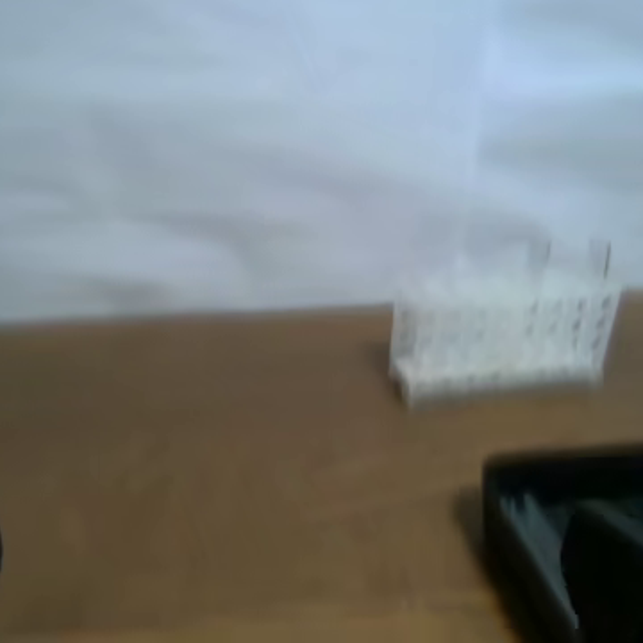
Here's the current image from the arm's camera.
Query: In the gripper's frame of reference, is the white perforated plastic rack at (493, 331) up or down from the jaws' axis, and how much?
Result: 0.145 m down
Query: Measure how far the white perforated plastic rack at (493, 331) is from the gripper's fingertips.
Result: 0.421 m
